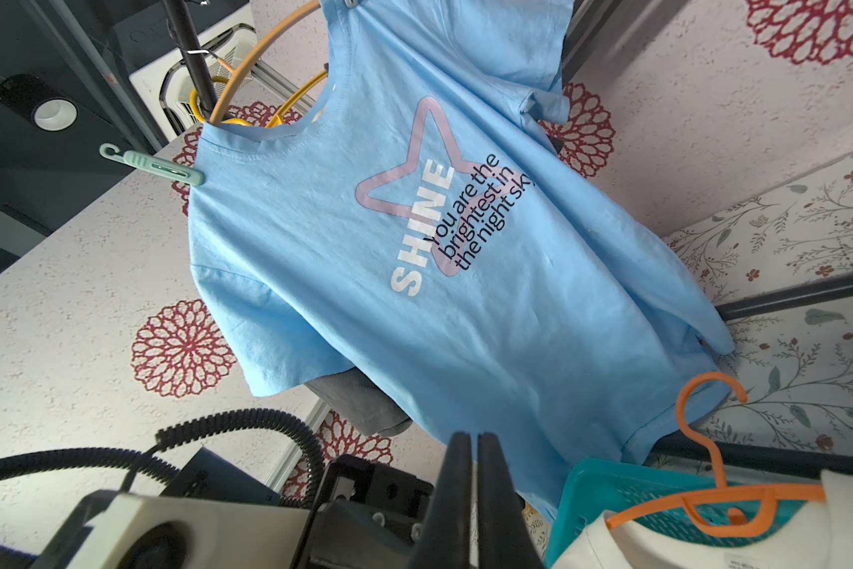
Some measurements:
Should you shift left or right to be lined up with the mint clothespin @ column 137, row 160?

Looks like left.

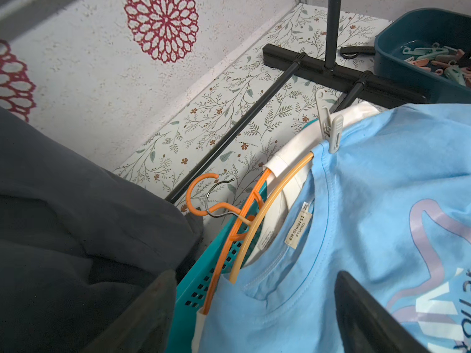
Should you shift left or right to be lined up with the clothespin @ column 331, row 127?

Looks like right.

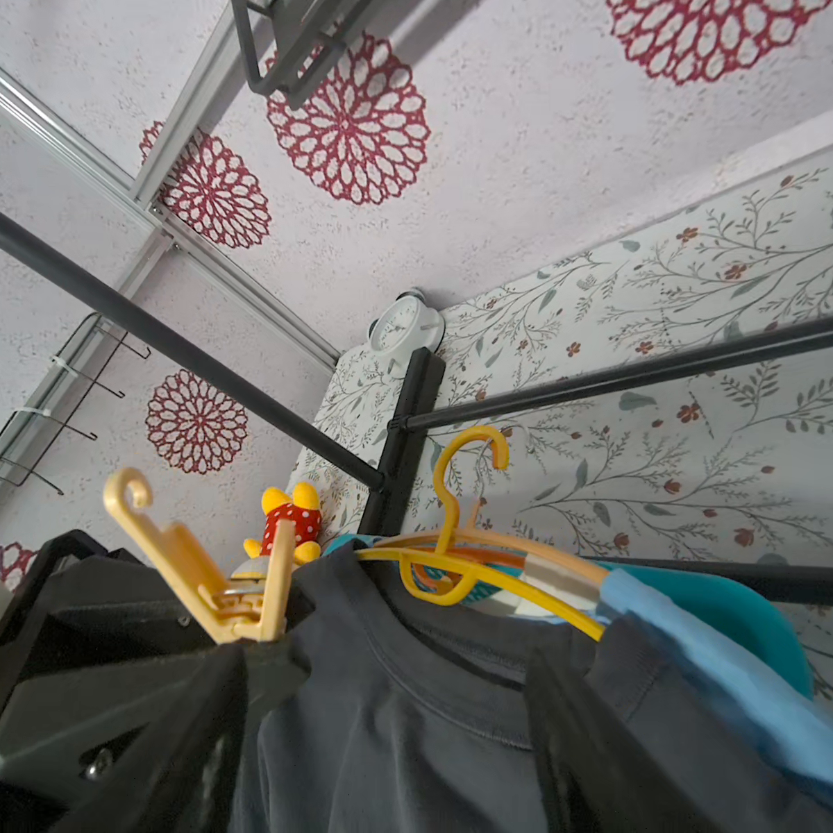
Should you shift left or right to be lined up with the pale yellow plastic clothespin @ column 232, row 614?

Looks like left.

